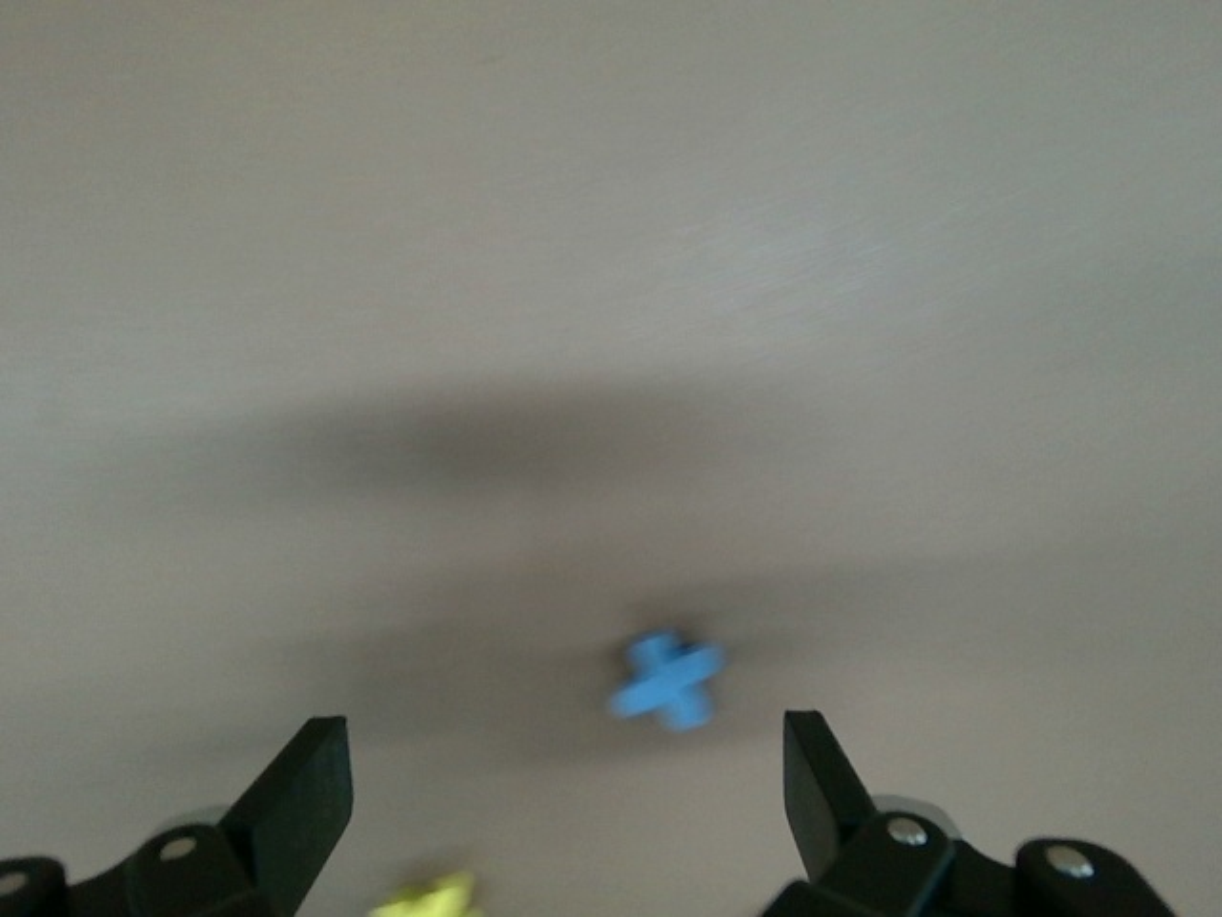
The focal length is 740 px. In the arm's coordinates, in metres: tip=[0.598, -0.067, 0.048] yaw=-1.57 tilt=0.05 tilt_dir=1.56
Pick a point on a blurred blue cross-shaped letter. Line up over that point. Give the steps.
Blurred blue cross-shaped letter: at (667, 681)
Where the gripper would land: (585, 644)
Gap right in the picture ≈ 0.024 m
Gap up in the picture ≈ -0.008 m
Picture right, in the arm's axes = (cos(yaw), sin(yaw)) = (cos(-1.57), sin(-1.57)) = (0.001, -1.000)
Picture up, in the arm's axes = (-sin(yaw), cos(yaw)) = (1.000, 0.001)
Move = gap right × picture right + gap up × picture up = 0.024 × (0.001, -1.000) + (-0.008) × (1.000, 0.001) = (-0.008, -0.024) m
Goal = tip + move = (0.598, -0.067) + (-0.008, -0.024) = (0.590, -0.091) m
Length of the move = √((-0.008)² + (-0.024)²) = 0.025 m
Already lined up (within 0.02 m)? 0.025 ≥ 0.02, so no
